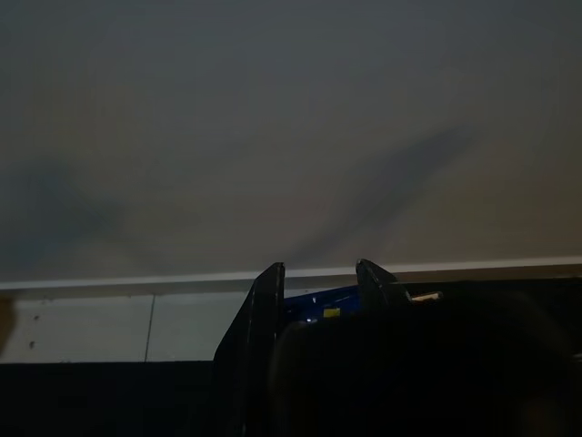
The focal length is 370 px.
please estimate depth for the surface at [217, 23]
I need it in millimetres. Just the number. 282
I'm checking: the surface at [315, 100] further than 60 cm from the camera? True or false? False.
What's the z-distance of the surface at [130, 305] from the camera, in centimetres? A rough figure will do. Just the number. 84
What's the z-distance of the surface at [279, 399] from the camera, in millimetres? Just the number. 75
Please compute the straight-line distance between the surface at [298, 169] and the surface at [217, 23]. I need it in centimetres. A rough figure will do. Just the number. 20
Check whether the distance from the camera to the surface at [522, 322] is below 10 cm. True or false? True.
